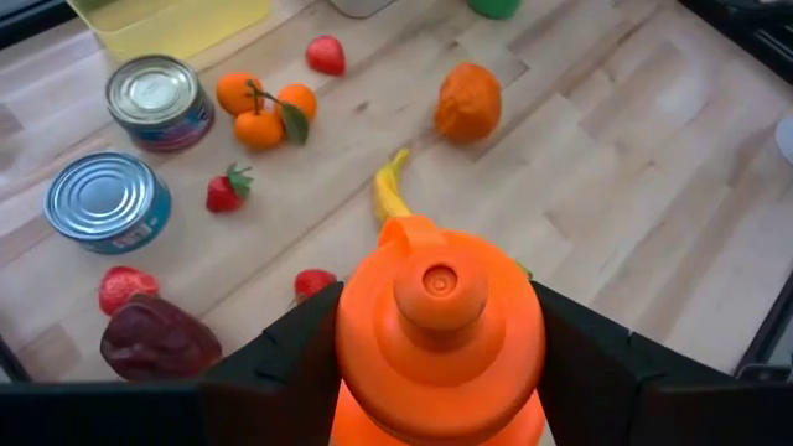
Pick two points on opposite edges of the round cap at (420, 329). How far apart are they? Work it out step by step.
Real span ~ 4.4 cm
Edge pixels: (344, 291), (534, 386)
Apparent span = sqrt((534 - 344)**2 + (386 - 291)**2) = 212 px
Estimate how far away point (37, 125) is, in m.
0.376
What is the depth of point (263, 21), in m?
0.454
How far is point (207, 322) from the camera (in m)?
0.337
